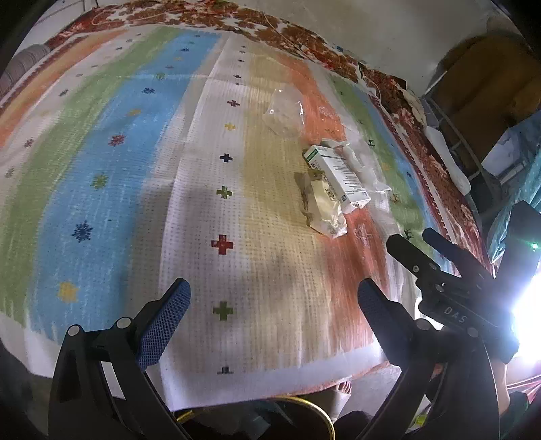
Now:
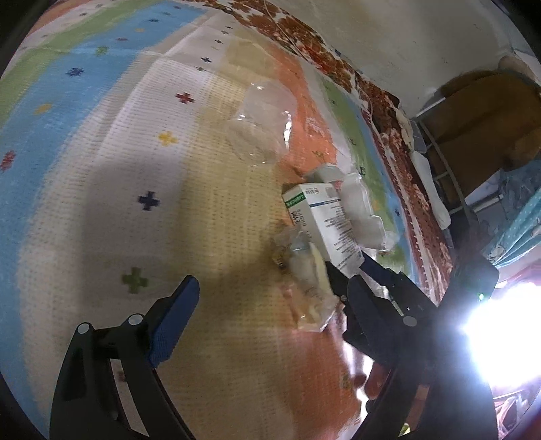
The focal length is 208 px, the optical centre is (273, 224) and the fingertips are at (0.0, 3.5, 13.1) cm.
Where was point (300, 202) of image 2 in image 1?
[315, 155]
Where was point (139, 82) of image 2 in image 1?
[200, 96]
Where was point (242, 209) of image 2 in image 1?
[281, 162]
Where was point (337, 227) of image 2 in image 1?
[344, 172]
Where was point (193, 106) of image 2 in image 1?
[240, 107]
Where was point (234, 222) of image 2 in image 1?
[277, 168]
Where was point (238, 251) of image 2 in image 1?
[282, 183]
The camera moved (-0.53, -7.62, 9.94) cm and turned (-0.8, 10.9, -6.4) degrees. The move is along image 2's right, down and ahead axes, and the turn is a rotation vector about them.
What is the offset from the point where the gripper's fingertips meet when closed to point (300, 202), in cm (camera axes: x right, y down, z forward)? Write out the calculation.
Same point in image 1: (315, 155)
Lens distortion: too large to triangulate
Depth by eye ≈ 18.5 cm
Right of the camera = (x - centre x) * depth / focal length = (300 - 273) * 18.5 / 208 = 2.4 cm
Down from the camera = (y - centre y) * depth / focal length = (202 - 224) * 18.5 / 208 = -2.0 cm
Offset = (right, down, depth) - fingertips = (2.4, -2.0, 18.5) - (0.0, 3.5, 13.1) = (2.4, -5.5, 5.4) cm
Between the fingers? no
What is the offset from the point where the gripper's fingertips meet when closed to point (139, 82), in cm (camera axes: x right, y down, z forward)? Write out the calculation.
Same point in image 1: (200, 96)
Lens distortion: too large to triangulate
Depth by eye ≈ 14.0 cm
Right of the camera ≈ -13.6 cm
Down from the camera ≈ -14.3 cm
Offset = (right, down, depth) - fingertips = (-13.6, -14.3, 14.0) - (0.0, 3.5, 13.1) = (-13.6, -17.8, 0.9) cm
Between the fingers? no
